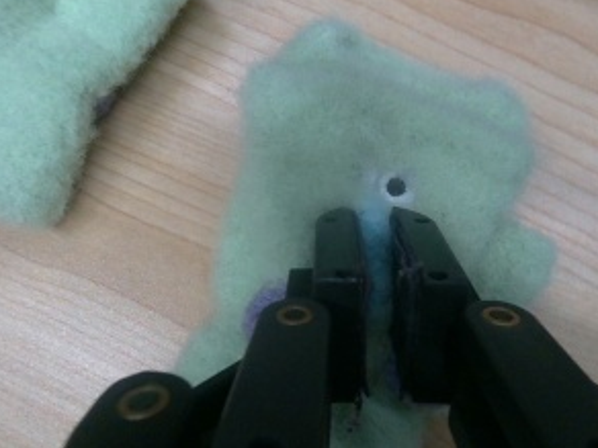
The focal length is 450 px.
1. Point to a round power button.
Not in frame.
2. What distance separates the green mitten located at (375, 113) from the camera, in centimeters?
8.9 centimeters.
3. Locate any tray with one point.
Not visible.
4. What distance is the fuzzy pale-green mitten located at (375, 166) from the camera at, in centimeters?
8.8 centimeters.
